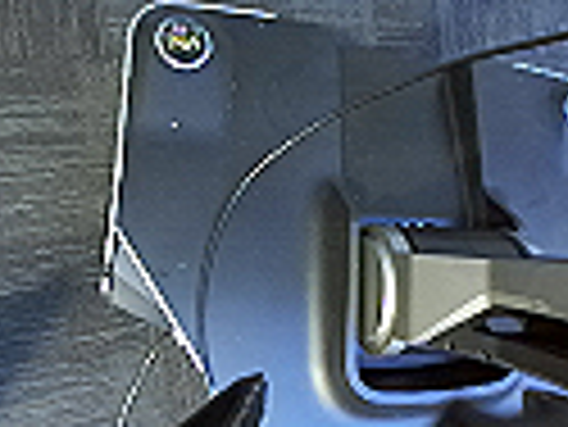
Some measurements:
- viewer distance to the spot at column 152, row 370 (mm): 669
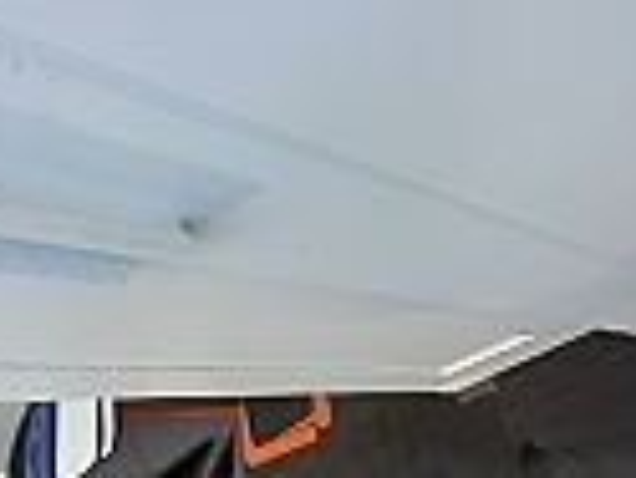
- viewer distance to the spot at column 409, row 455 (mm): 1120
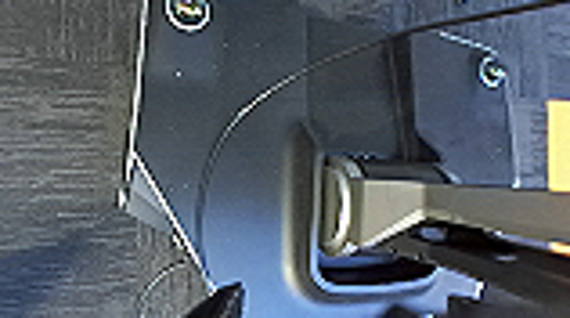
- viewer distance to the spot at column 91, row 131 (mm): 638
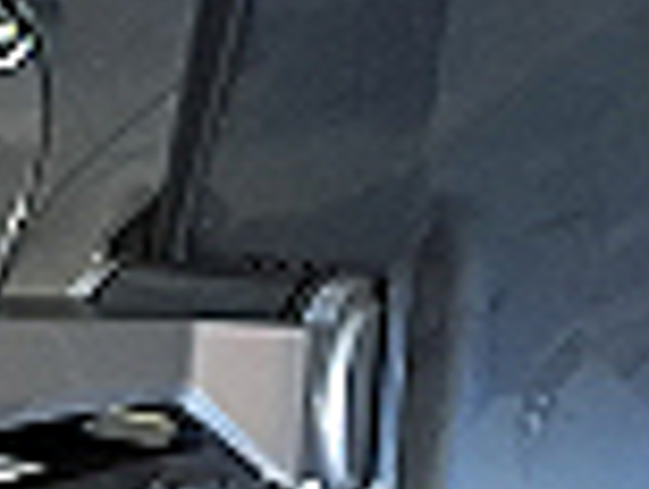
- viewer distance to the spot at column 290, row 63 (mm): 548
